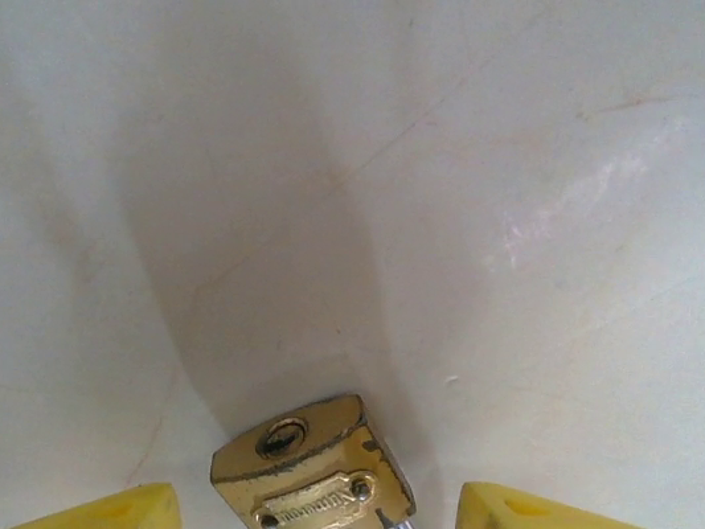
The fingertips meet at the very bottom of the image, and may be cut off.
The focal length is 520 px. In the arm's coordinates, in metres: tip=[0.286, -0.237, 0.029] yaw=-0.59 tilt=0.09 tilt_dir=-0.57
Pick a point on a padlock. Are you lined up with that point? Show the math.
Padlock: at (311, 479)
Spot straight below the gripper: (318, 510)
Offset right in the image ≈ -0.001 m
Offset up in the image ≈ 0.012 m
Image right, in the arm's axes = (cos(yaw), sin(yaw)) = (cos(-0.59), sin(-0.59)) = (0.831, -0.556)
Image up, in the arm's axes = (-sin(yaw), cos(yaw)) = (0.556, 0.831)
Move = offset right × image right + offset up × image up = -0.001 × (0.831, -0.556) + 0.012 × (0.556, 0.831) = (0.006, 0.011) m
Target = tip + move = (0.286, -0.237) + (0.006, 0.011) = (0.292, -0.226) m
Length of the move = √(0.006² + 0.011²) = 0.013 m
Lined up (within 0.02 m)? 0.013 < 0.02, so yes
